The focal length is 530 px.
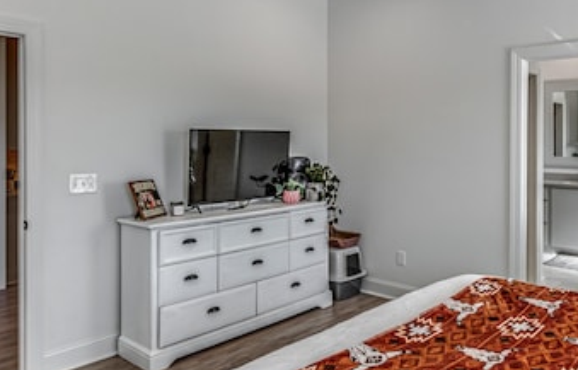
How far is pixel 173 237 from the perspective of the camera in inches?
134

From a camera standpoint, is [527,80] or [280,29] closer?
[527,80]

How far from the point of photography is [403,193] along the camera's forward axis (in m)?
4.43

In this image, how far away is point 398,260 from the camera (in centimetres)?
451

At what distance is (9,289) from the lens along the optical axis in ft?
17.2

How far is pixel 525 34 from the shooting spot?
3.62 m

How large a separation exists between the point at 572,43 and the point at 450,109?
1016mm

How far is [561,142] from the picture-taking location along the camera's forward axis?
19.3 feet

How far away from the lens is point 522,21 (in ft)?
11.9

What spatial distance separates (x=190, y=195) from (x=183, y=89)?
78 centimetres

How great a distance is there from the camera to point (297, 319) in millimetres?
4141

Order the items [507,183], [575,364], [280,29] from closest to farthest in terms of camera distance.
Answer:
1. [575,364]
2. [507,183]
3. [280,29]

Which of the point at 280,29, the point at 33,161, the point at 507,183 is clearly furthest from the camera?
the point at 280,29

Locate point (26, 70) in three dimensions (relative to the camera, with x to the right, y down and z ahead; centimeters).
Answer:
(-146, -65, 315)

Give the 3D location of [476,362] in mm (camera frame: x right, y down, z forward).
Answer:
(591, 554, 1608)

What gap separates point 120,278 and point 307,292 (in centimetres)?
143

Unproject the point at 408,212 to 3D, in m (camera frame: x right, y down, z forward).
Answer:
(1.03, 0.23, 4.41)

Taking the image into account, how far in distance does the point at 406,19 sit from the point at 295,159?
59.7 inches

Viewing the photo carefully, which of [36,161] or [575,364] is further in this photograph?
[36,161]

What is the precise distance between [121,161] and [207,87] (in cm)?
87

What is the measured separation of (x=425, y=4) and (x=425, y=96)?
0.76 metres

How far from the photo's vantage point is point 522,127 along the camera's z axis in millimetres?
3674

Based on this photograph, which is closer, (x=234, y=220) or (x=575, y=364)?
(x=575, y=364)
